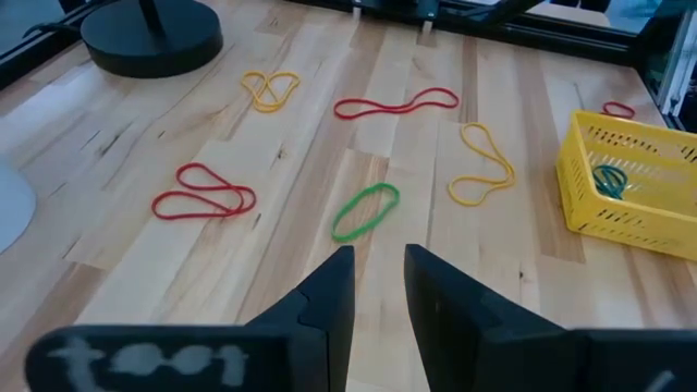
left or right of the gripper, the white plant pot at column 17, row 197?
left
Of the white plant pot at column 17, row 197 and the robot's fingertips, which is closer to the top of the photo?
the white plant pot at column 17, row 197
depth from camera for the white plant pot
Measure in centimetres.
26.1 cm
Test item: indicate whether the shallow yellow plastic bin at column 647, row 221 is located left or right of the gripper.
right
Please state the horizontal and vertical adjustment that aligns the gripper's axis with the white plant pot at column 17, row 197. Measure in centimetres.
left 25.9 cm and down 3.2 cm
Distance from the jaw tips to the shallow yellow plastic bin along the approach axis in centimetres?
15.0 cm
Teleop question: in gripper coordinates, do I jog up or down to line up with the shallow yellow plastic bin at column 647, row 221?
down
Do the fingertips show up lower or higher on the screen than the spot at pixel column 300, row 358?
higher
